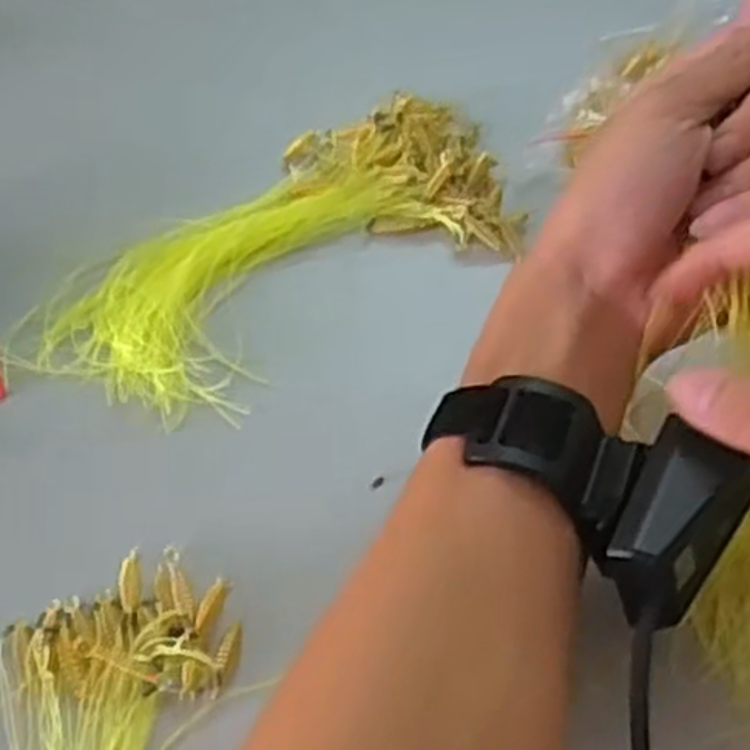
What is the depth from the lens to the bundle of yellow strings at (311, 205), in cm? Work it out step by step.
Edges: (33, 370), (474, 122)
Actual span across the line of sight ≈ 22.6 cm
Span in the image = √((474 − 33)² + (370 − 122)²) = 506 px
Focal length ≈ 1040 px
Distance from the camera = focal length × actual span / span in the image = 1040 × 22.6 / 506 = 46.5 cm
